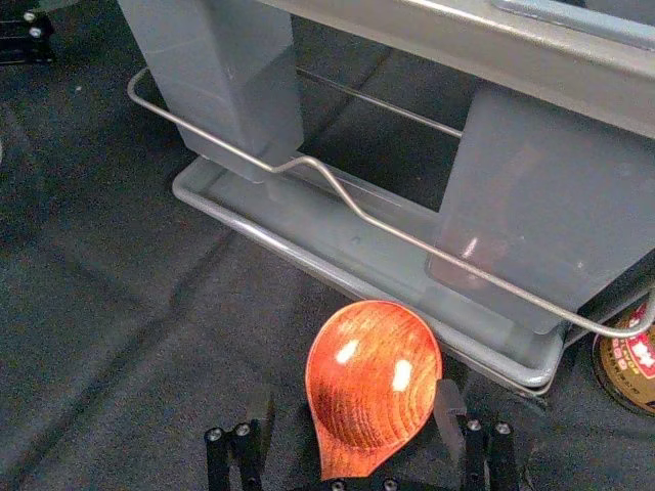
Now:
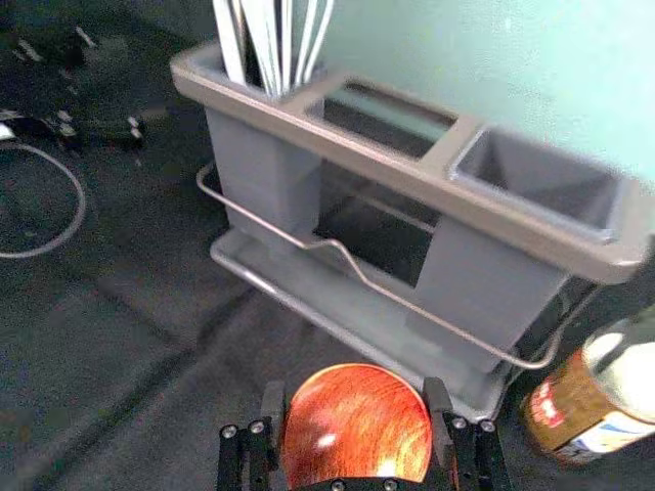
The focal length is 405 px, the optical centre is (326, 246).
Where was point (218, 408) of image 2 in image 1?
[199, 387]
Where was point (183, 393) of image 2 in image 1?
[155, 371]
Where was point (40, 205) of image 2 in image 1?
out of view
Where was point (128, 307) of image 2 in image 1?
[79, 269]
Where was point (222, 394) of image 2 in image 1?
[203, 369]
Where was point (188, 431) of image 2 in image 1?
[165, 418]
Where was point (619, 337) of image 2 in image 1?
out of view
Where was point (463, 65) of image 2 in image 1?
out of view
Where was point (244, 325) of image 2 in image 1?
[223, 280]
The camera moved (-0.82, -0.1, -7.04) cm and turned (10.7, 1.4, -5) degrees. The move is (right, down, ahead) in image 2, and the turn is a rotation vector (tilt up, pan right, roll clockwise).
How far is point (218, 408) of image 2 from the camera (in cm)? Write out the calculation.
Match in image 1: (199, 387)
Lens distortion: small
With the camera's turn undone = (199, 387) rotated by (-10.7, -1.4, 5) degrees = (160, 467)
Disparity in y = 467 - 408 = 59 px
Pixels from centre = 467 - 246 = 221 px
Depth = (focal length * move down - pixels from centre * move ahead) / disparity = (405 * (-0.1) - 221 * (-7.04)) / 59 = (-40.5 - (-1555.84)) / 59 = 1515.34 / 59 = 25.7 cm
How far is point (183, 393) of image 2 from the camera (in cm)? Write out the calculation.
Match in image 1: (155, 371)
Lens distortion: small
With the camera's turn undone = (155, 371) rotated by (-10.7, -1.4, 5) degrees = (115, 444)
Disparity in x = 115 - 183 = -68 px
Pixels from centre = 115 - 326 = -211 px
Depth = (focal length * move right - pixels from centre * move ahead) / disparity = (405 * (-0.82) - (-211) * (-7.04)) / (-68) = (-332.1 - 1485.44) / (-68) = -1817.54 / (-68) = 26.7 cm
